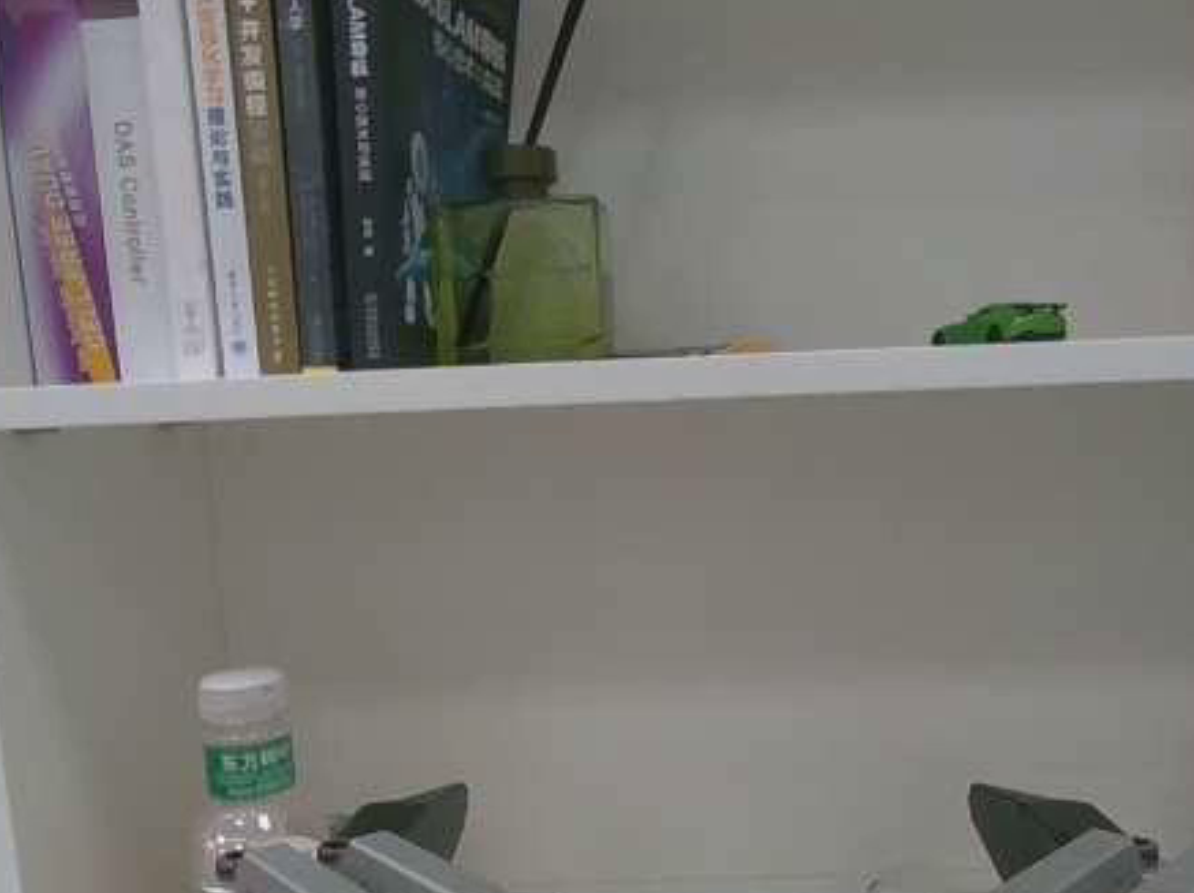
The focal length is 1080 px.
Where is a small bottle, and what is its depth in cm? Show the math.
Location: (244, 705)
Opposite edges: (206, 775), (293, 775)
Size in the image = 293 - 206 = 87 px
Actual size ≈ 4.0 cm
Depth = focal length · actual size / size in the image = 1080 · 4.0 / 87 = 49.7 cm
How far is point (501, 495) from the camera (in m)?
0.709
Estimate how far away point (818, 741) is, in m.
0.728
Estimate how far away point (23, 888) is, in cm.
50.2
